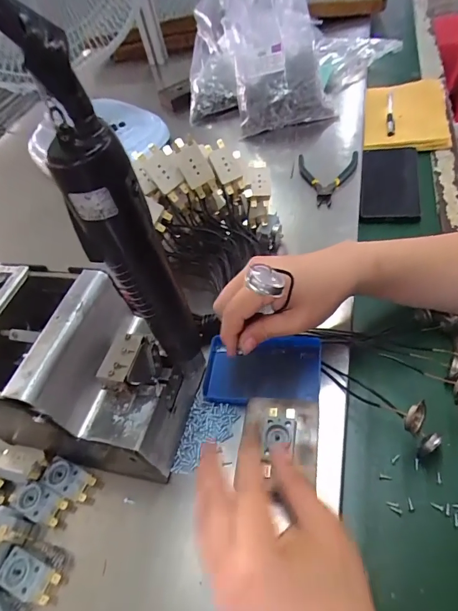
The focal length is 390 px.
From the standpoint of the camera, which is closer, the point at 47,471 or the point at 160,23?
the point at 47,471

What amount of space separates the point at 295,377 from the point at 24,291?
0.273 meters

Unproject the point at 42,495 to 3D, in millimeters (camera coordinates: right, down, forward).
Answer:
(-166, 170, 351)

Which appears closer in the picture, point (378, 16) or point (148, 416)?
point (148, 416)

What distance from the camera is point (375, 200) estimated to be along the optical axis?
0.639 m

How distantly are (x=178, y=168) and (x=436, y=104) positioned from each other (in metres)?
0.832

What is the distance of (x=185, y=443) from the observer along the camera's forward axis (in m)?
0.370

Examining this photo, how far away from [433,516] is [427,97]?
901mm

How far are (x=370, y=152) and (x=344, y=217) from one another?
176 mm

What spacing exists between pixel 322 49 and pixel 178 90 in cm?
32.9

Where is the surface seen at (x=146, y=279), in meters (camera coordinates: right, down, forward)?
(-0.054, -0.017, 0.253)

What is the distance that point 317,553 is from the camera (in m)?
0.233

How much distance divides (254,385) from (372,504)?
14.6 centimetres

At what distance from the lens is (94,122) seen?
0.590 ft

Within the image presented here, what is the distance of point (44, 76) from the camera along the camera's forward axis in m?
0.160

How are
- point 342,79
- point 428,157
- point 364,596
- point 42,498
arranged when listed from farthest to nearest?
point 342,79, point 428,157, point 42,498, point 364,596

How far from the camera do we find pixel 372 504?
0.327 meters

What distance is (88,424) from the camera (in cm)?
31.3

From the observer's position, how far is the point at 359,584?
0.226m

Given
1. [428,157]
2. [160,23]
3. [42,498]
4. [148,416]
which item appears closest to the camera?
[148,416]

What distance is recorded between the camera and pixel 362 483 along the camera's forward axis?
33.5cm

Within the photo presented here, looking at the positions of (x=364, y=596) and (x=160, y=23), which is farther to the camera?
(x=160, y=23)

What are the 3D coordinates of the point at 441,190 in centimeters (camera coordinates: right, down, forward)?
(30.7, -16.6, 56.5)
